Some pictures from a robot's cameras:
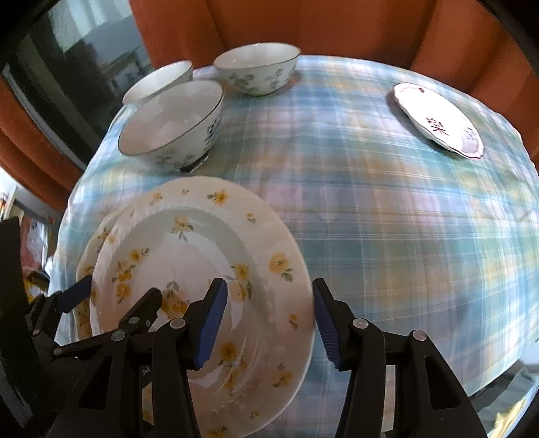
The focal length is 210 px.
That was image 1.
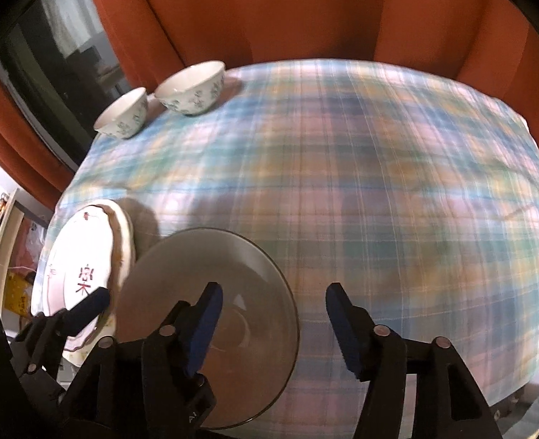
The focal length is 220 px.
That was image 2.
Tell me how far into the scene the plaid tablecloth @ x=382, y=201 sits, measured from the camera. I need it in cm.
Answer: I'd say 20.5 cm.
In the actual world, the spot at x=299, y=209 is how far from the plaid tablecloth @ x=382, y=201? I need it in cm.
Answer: Just about 8.8 cm.
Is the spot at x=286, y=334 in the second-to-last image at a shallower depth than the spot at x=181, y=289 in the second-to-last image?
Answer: Yes
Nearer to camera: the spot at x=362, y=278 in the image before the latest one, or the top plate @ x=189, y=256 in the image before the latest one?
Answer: The top plate @ x=189, y=256 in the image before the latest one sits closer.
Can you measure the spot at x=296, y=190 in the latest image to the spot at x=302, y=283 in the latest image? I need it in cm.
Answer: Looks like 9.6 cm.
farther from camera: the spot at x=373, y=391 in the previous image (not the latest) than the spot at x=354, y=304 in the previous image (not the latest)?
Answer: No
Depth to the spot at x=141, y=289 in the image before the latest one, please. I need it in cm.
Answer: About 14.1 cm.
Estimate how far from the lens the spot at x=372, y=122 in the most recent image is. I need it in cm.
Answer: Around 26.6 cm.
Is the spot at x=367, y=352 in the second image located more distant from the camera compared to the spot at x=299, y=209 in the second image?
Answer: No
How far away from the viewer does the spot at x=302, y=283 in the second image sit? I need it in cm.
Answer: Depth: 18.1 cm.
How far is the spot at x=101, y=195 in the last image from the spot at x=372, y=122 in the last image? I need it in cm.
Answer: They're about 43.3 cm apart.
